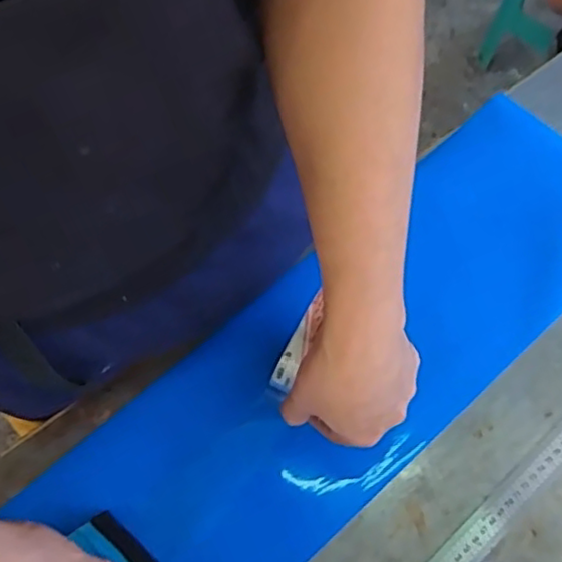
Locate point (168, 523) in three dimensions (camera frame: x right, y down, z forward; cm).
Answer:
(-8.9, 19.3, 51.7)

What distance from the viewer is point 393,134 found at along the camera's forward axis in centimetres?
34.1

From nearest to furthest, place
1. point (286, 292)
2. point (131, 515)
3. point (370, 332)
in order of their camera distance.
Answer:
point (370, 332), point (131, 515), point (286, 292)

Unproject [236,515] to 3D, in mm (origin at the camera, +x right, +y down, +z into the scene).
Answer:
(-35, 188, 519)

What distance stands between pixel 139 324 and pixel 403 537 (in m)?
0.26

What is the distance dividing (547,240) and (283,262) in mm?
258

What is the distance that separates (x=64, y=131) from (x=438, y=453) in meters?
0.39

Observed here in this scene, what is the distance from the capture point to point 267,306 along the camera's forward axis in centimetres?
57.7

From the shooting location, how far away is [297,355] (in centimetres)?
48.4

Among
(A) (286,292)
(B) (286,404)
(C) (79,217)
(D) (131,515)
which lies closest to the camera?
(C) (79,217)

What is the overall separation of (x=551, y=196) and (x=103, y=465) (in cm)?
47.8

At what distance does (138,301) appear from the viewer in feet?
1.55

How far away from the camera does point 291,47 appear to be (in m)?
0.34

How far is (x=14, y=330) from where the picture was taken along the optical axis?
42.3 centimetres

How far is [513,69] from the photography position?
158.4 centimetres

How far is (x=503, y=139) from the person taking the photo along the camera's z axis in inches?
25.99

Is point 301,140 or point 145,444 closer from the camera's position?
point 301,140

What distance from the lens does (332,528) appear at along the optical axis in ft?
1.67

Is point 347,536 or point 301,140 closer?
point 301,140

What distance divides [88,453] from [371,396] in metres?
0.26

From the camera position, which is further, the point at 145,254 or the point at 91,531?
the point at 91,531

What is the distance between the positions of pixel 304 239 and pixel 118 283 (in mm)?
184

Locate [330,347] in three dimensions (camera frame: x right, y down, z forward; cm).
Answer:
(3.0, 4.1, 39.7)
